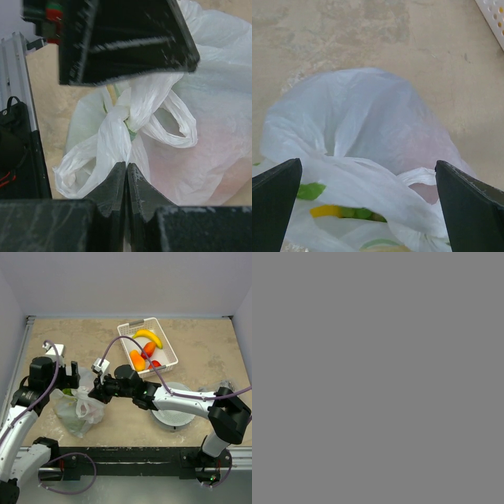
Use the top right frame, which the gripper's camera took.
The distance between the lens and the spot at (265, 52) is 33 cm.
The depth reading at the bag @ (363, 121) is 23 cm.
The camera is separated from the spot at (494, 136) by 35 cm.
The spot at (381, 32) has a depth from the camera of 35 cm.
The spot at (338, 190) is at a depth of 16 cm.
